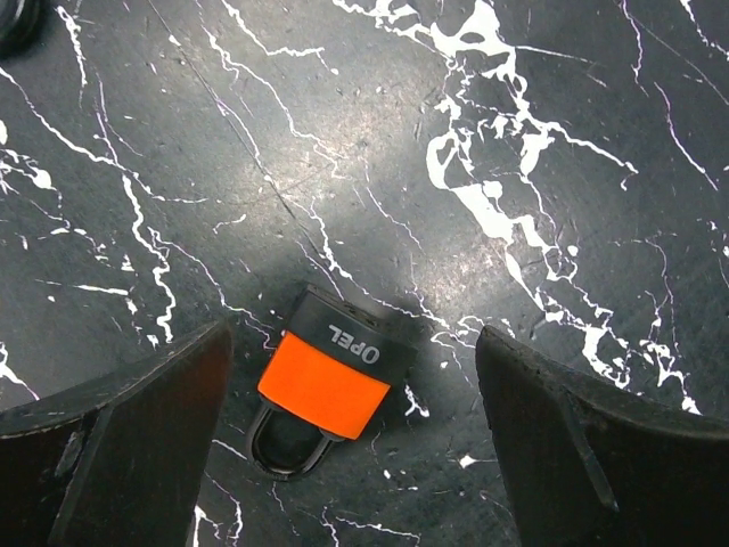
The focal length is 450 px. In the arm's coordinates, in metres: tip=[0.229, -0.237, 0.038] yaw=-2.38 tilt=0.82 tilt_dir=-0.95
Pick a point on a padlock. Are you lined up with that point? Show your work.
Padlock: pixel (335, 365)
Going straight down, the gripper lands at: (350, 332)
Error right in the image ~ -0.005 m
Error up in the image ~ -0.012 m
Image right, in the arm's axes = (cos(yaw), sin(yaw)) = (cos(-2.38), sin(-2.38)) = (-0.724, -0.690)
Image up, in the arm's axes = (-sin(yaw), cos(yaw)) = (0.690, -0.724)
Move = error right * image right + error up * image up = -0.005 * (-0.724, -0.690) + (-0.012) * (0.690, -0.724) = (-0.005, 0.012) m
Target = tip + move = (0.229, -0.237) + (-0.005, 0.012) = (0.224, -0.225) m
Length of the move = sqrt((-0.005)**2 + 0.012**2) = 0.013 m
Lined up (within 0.02 m)? 0.013 < 0.02, so yes
